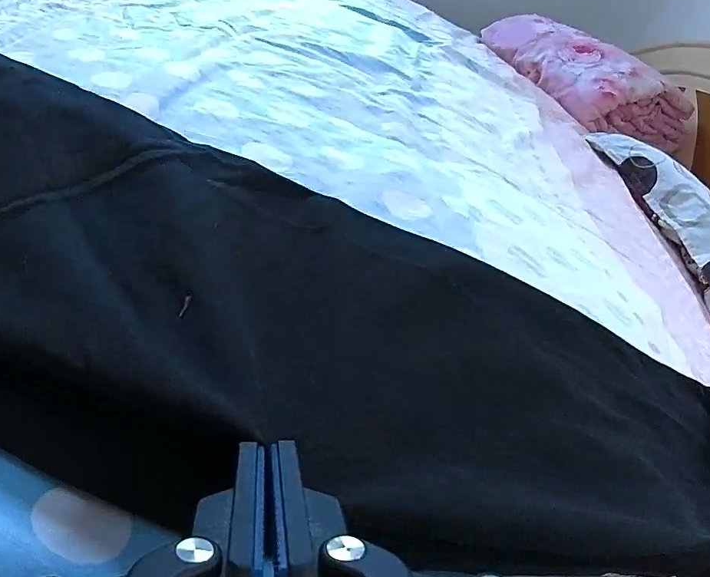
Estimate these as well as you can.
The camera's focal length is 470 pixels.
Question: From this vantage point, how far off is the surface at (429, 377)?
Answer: approximately 16.9 cm

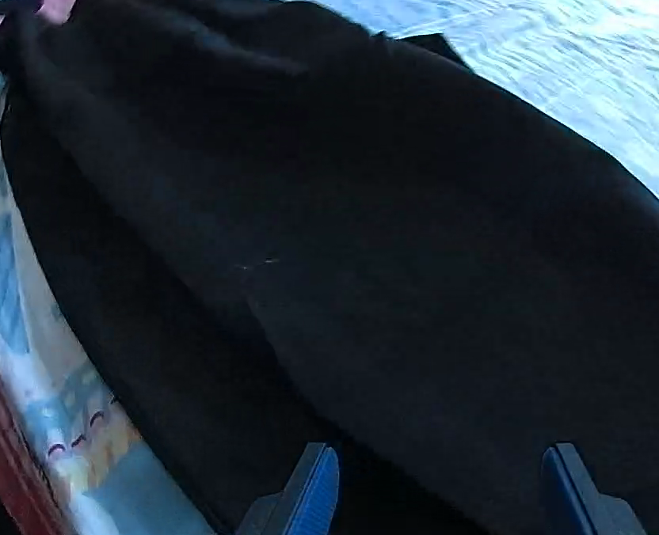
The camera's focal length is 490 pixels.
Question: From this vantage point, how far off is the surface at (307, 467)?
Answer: approximately 9.9 cm

